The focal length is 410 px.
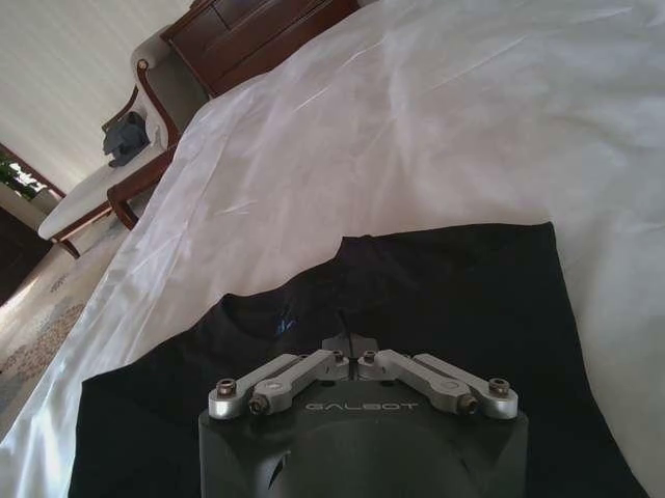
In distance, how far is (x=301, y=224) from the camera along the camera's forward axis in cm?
50.1

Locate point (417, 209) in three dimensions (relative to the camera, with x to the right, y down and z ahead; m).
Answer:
(0.088, -0.044, 0.402)

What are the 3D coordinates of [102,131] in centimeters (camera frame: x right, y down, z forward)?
(-193.9, -105.1, 346.0)

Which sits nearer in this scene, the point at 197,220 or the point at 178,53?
the point at 197,220

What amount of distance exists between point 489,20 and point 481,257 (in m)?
0.434

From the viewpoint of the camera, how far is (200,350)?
0.439m

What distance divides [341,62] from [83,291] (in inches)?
106.94

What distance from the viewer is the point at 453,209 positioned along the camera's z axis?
37.5 cm

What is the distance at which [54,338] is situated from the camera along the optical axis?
2533mm

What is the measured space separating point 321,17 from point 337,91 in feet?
6.673

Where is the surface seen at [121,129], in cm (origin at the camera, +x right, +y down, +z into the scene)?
(-151.0, -90.7, 294.0)

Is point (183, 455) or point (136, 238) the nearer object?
point (183, 455)

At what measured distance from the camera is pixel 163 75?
2602 millimetres

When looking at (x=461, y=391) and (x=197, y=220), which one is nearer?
(x=461, y=391)

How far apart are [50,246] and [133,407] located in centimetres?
493.4

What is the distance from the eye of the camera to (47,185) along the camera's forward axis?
12.682 feet

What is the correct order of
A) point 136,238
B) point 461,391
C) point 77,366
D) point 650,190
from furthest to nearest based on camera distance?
point 136,238 > point 77,366 > point 650,190 > point 461,391

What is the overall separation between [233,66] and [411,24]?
217.7cm

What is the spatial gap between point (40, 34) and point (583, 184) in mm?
3850

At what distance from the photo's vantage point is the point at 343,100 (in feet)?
2.291

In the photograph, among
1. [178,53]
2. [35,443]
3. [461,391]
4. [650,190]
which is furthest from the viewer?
[178,53]

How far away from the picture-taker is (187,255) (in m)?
0.613

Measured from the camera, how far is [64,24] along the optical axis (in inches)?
114.54
